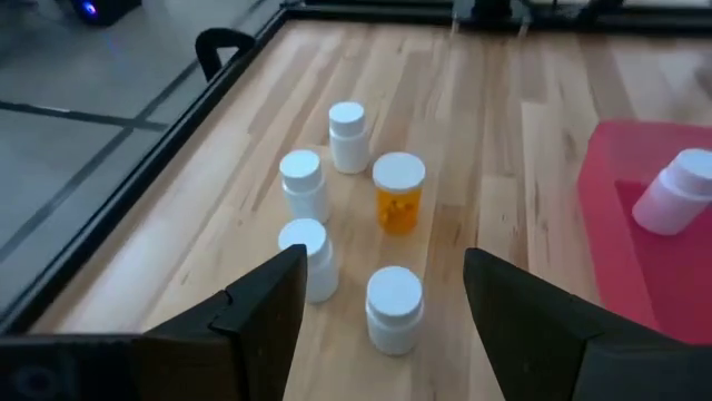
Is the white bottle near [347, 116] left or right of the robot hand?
Left
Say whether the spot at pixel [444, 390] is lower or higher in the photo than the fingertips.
Lower
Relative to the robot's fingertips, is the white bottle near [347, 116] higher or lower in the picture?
Higher
